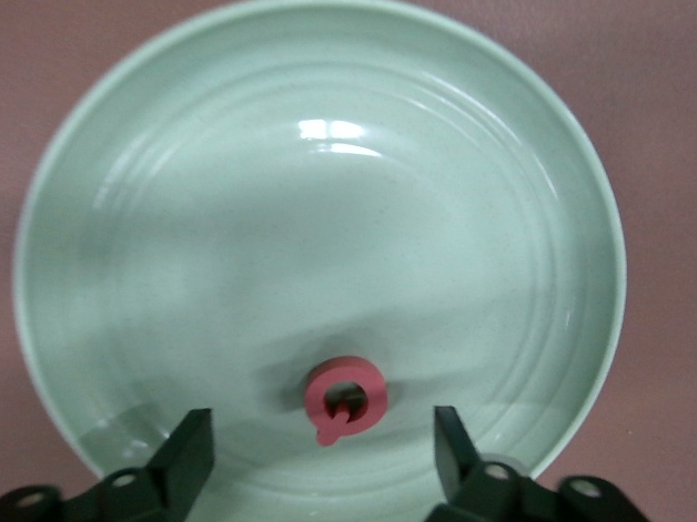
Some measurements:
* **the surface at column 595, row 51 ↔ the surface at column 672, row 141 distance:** 0.045 m.
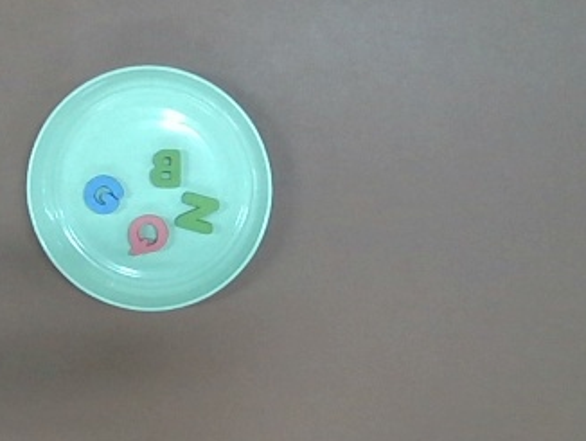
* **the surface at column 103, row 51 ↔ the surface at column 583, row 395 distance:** 0.509 m.
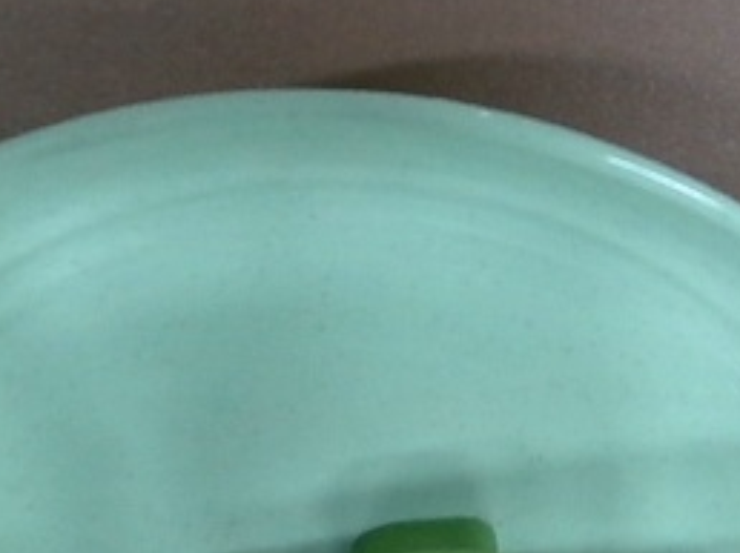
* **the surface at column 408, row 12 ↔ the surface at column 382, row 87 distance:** 0.010 m.
